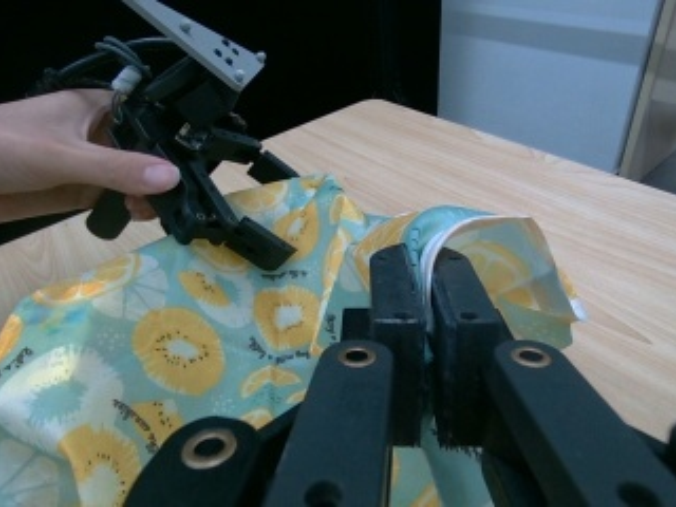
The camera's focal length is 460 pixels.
Seen from the camera, of the spot at x=98, y=199 and the spot at x=155, y=132 the further one is the spot at x=98, y=199.
From the viewpoint of this photo, the spot at x=543, y=210 is 40.7 cm away.
Seen from the camera, the spot at x=672, y=385 lies at a depth of 25.4 cm.
In this image, the depth of the spot at x=432, y=98 is roughly 154.6 cm.
The Euclidean distance from the spot at x=113, y=121 to the spot at x=605, y=256 measures 36.1 cm.
